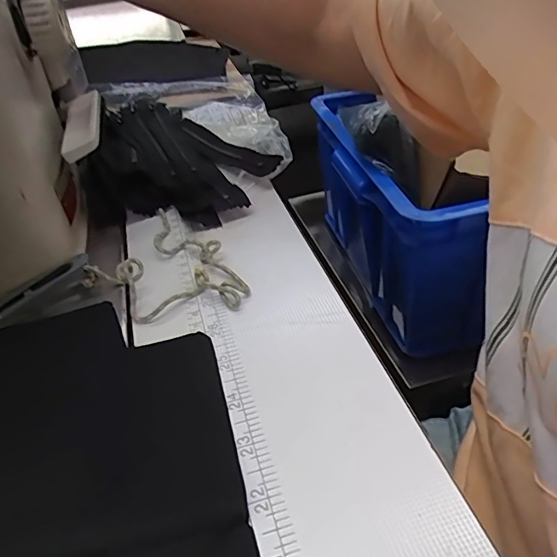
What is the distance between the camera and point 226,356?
254mm

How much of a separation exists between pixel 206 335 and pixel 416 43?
0.720 ft

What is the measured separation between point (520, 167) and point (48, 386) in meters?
0.28

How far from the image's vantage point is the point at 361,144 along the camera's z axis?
20.39 inches

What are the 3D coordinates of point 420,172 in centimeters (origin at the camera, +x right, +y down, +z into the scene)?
(14.6, -10.9, 50.2)

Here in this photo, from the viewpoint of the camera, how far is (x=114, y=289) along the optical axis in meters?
0.30

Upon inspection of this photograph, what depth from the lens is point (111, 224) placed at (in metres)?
0.36

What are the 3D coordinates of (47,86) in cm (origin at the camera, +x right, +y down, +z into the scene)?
(-17.4, -14.5, 36.6)

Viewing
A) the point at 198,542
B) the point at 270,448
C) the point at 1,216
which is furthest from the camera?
the point at 1,216

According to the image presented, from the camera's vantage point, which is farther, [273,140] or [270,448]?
[273,140]

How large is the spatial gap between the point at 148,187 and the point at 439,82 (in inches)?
8.72

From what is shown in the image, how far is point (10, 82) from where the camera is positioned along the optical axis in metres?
0.38

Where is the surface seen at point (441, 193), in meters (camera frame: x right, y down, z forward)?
(0.161, -0.084, 0.479)

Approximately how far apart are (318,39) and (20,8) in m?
0.20

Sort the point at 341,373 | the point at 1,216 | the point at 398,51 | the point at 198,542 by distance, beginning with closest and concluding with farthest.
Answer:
the point at 198,542, the point at 341,373, the point at 1,216, the point at 398,51

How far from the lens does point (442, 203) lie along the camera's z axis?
48.4 centimetres

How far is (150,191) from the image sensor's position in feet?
1.23

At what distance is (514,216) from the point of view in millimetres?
269

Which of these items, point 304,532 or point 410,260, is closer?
point 304,532

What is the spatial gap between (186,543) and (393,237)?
0.39 m

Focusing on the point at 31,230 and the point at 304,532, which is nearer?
the point at 304,532

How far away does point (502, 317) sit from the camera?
0.29m

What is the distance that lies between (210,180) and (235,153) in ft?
0.14
